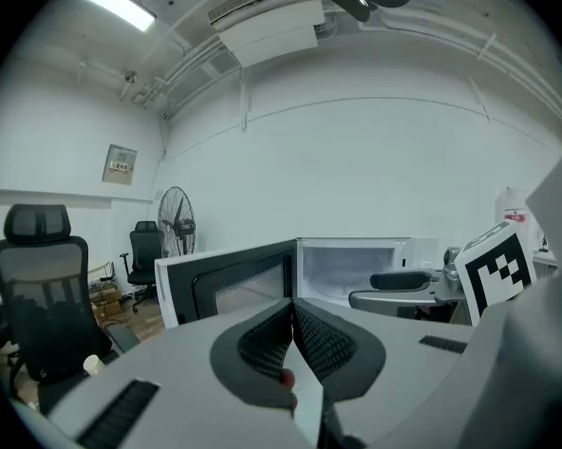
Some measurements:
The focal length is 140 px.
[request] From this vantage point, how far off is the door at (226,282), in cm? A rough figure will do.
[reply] Around 21 cm.
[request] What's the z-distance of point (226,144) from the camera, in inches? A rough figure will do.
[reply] That's 56 in.
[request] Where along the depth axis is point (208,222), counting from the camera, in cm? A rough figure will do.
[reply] I'd say 148 cm.
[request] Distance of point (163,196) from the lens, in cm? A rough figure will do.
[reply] About 127 cm.
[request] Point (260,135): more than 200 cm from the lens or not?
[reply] no
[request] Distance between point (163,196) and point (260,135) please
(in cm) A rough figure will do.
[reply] Approximately 117 cm.
